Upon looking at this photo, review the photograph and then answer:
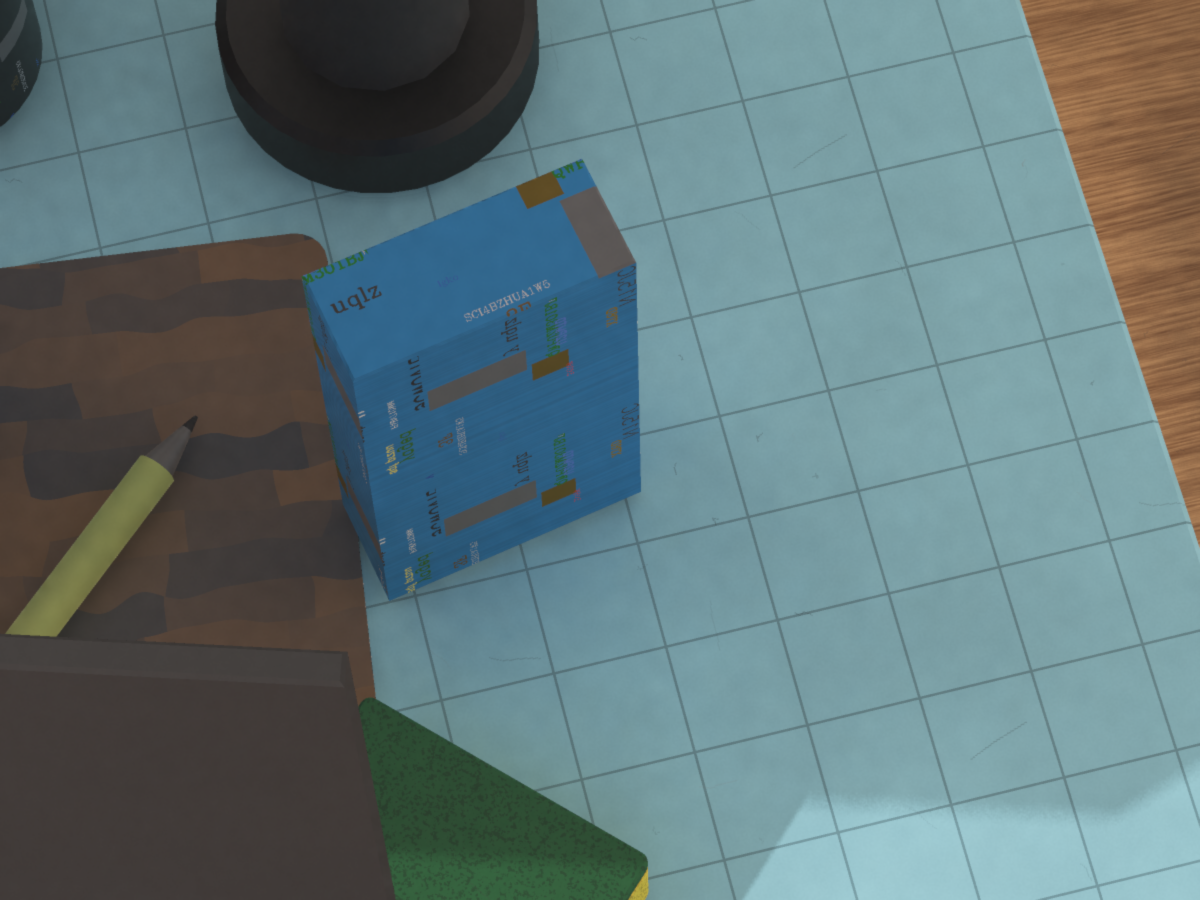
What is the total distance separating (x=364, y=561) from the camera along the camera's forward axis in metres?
1.430

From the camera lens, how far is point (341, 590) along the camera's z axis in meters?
1.424

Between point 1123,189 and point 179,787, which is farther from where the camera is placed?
point 1123,189

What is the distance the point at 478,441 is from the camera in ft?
4.400

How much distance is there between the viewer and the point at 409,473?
133.9 centimetres

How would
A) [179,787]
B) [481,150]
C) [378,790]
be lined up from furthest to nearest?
[481,150] → [378,790] → [179,787]

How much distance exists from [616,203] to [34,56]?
203 millimetres

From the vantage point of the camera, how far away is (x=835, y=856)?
138.8 cm

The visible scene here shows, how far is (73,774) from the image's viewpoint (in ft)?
3.228

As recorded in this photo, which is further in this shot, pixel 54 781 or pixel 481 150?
pixel 481 150

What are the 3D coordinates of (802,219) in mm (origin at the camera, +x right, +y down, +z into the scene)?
(68, -78, 1477)

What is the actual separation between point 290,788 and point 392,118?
1.664 feet

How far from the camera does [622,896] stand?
1.347m

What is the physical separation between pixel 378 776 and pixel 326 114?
9.17 inches

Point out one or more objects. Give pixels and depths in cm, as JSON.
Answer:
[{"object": "sponge", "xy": [482, 826], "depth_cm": 135.7}]

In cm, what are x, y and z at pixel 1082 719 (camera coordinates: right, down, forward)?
(15.4, 8.6, 140.5)

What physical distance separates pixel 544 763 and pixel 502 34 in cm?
24.8

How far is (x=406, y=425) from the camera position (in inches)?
51.46
